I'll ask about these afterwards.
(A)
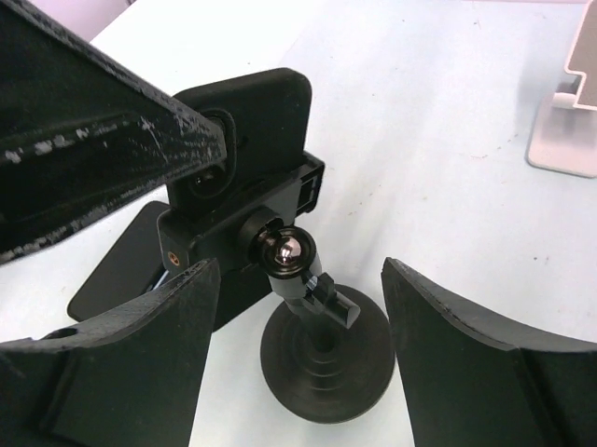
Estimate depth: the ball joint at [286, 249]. approx. 6.5 inches
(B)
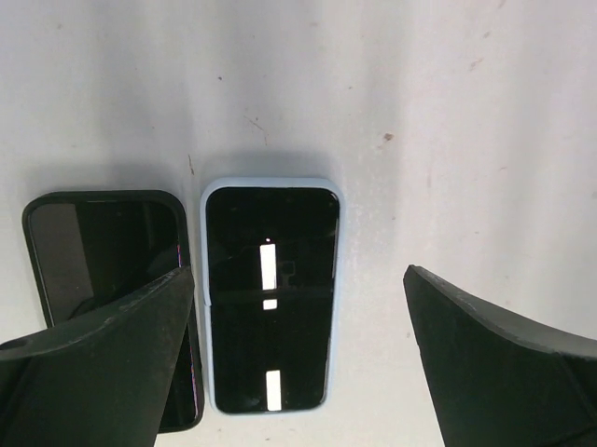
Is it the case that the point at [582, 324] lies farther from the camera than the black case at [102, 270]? yes
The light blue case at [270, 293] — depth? approx. 8.1 inches
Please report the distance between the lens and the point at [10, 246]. approx. 7.2 inches
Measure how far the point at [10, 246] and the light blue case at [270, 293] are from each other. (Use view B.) approx. 5.3 inches
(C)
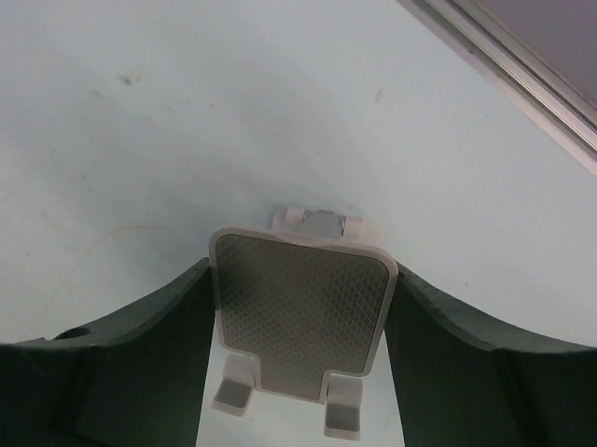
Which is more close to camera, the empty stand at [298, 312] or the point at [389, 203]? the empty stand at [298, 312]
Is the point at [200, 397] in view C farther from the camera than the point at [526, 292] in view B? no
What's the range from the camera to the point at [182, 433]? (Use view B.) approx. 9.3 inches
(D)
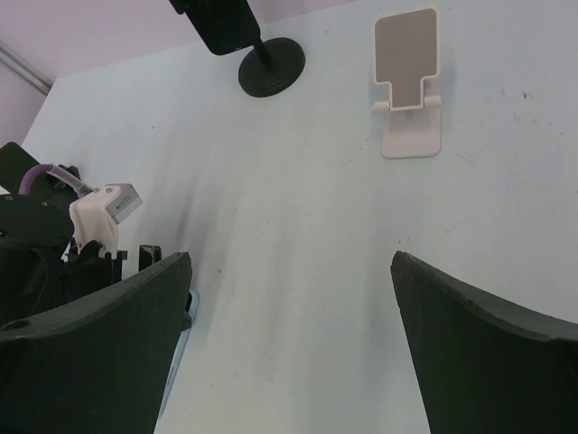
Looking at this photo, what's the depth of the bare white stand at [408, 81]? approx. 14.1 inches
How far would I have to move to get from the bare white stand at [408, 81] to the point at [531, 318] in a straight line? approx. 12.9 inches
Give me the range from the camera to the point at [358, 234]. approx. 15.5 inches
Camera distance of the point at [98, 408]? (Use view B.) approx. 3.2 inches
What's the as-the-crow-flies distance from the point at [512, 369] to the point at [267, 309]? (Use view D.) approx. 13.6 inches
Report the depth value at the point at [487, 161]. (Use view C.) approx. 10.1 inches
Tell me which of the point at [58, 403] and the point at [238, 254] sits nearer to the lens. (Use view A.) the point at [58, 403]
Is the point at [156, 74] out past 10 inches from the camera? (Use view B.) no
